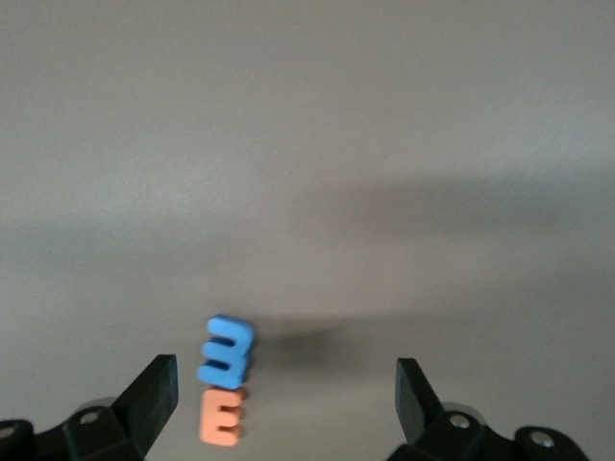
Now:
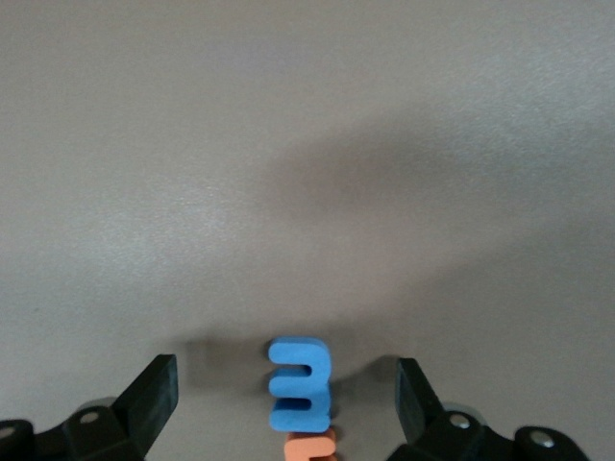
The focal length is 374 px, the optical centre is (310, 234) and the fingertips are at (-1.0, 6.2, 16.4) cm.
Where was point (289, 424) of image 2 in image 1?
[211, 378]
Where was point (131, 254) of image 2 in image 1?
[128, 228]
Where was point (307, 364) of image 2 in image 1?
[233, 338]
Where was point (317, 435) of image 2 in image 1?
[229, 390]
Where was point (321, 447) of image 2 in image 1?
[230, 399]
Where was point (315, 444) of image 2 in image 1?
[226, 396]
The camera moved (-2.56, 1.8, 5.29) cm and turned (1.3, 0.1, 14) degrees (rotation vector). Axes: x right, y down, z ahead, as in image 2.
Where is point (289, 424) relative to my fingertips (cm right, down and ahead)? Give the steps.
Same point in image 1: (211, 378)
Lens distortion: small
Corrected for the turn = (211, 378) rotated by (-1.3, -0.1, -14) degrees = (249, 408)
Parallax in x = 249 - 289 = -40 px
Pixels from centre = 249 - 310 = -61 px
Depth = (focal length * move right - pixels from centre * move ahead) / parallax = (374 * (-2.56) - (-61) * 5.29) / (-40) = (-957.44 - (-322.69)) / (-40) = -634.75 / (-40) = 15.9 cm
Right of the camera = (x - centre x) * depth / focal length = (289 - 310) * 15.9 / 374 = -0.9 cm
Down from the camera = (y - centre y) * depth / focal length = (424 - 234) * 15.9 / 374 = 8.1 cm
From the fingertips = (right, down, depth) - fingertips = (-0.9, 8.1, 15.9) - (-1.0, 6.2, 16.4) = (0.1, 1.9, -0.5) cm
Would the fingertips close on that exact spot? maybe
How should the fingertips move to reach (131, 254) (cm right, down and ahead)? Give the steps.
Same point in image 1: (128, 228)
Lens distortion: small
Corrected for the turn = (128, 228) rotated by (-1.3, -0.1, -14) degrees = (132, 281)
Parallax in y = 281 - 254 = 27 px
Pixels from centre = 281 - 234 = 47 px
Depth = (focal length * move down - pixels from centre * move ahead) / parallax = (374 * 1.8 - 47 * 5.29) / 27 = (673.2 - 248.63) / 27 = 424.57 / 27 = 15.7 cm
Right of the camera = (x - centre x) * depth / focal length = (131 - 310) * 15.7 / 374 = -7.5 cm
Down from the camera = (y - centre y) * depth / focal length = (254 - 234) * 15.7 / 374 = 0.8 cm
From the fingertips = (right, down, depth) - fingertips = (-7.5, 0.8, 15.7) - (-1.0, 6.2, 16.4) = (-6.5, -5.4, -0.7) cm
Would the fingertips close on that exact spot? no
